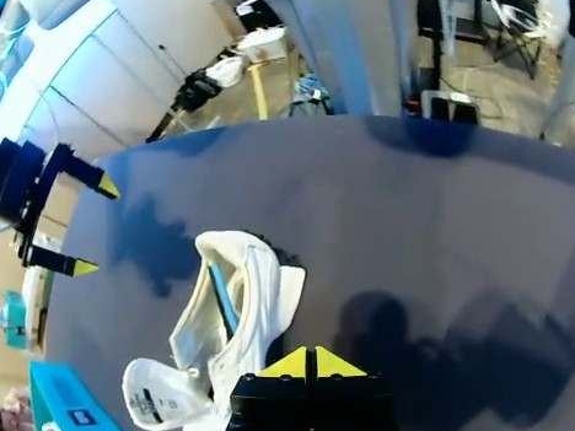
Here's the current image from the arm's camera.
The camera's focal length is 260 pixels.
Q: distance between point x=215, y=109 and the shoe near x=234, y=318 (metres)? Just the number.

2.111

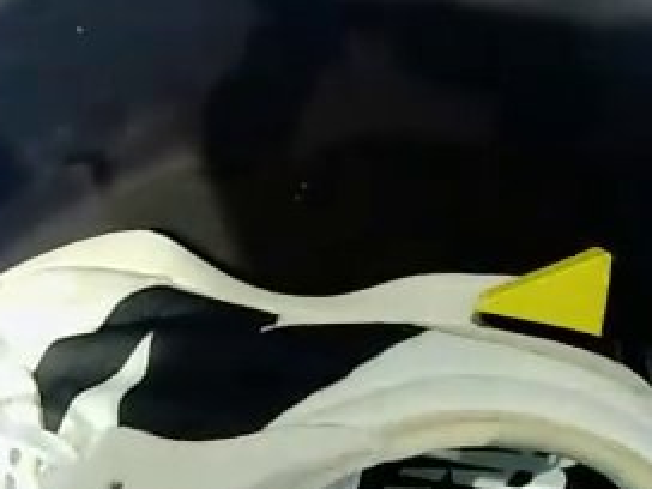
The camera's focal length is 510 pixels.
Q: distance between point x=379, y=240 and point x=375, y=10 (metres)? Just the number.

0.077

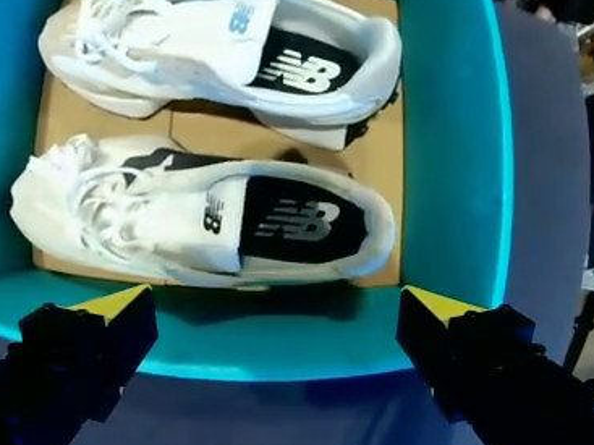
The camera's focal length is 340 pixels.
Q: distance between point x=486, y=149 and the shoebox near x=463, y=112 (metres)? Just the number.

0.036

